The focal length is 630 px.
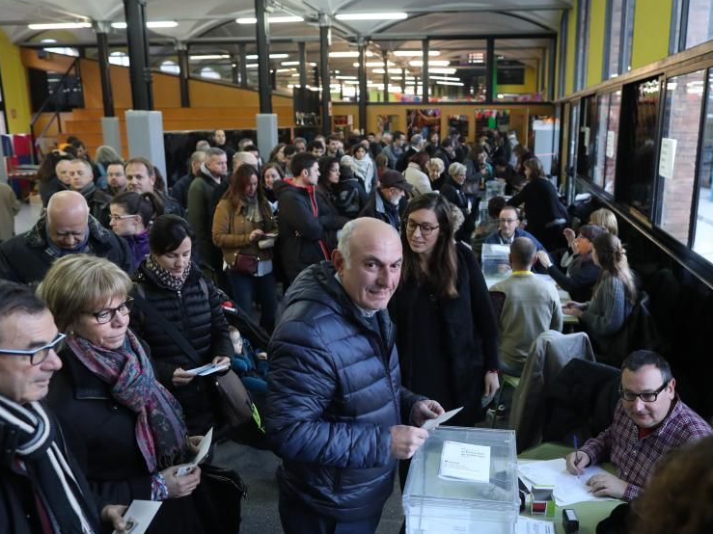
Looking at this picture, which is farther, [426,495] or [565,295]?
[565,295]

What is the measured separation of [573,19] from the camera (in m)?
13.7

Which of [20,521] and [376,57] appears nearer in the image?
[20,521]

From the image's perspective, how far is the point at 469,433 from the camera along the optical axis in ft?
7.01

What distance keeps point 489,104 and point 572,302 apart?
1550 centimetres

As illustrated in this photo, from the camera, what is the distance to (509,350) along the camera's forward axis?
396 centimetres

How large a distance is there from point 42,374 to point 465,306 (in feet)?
5.73

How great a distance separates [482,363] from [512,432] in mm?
799

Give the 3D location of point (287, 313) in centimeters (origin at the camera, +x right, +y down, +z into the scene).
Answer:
(-21, 14, 194)

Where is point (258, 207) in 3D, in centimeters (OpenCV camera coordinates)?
(-78, -47, 516)

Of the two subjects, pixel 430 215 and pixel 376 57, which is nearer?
pixel 430 215

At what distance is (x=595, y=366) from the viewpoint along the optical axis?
2891 millimetres

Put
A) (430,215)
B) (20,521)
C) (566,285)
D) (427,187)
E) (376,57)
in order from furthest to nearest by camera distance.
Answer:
(376,57) → (427,187) → (566,285) → (430,215) → (20,521)

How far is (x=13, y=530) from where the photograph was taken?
1.52 metres

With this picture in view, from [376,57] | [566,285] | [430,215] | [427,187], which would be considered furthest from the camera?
[376,57]

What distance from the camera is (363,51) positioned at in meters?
19.2

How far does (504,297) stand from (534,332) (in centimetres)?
29

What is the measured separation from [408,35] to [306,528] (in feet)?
64.1

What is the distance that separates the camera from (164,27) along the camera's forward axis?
20.2 m

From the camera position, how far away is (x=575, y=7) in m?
13.7

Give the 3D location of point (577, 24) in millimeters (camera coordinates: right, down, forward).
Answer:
(4528, -4966, 12813)

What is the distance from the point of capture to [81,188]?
4.86m

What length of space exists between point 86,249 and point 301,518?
2027 millimetres
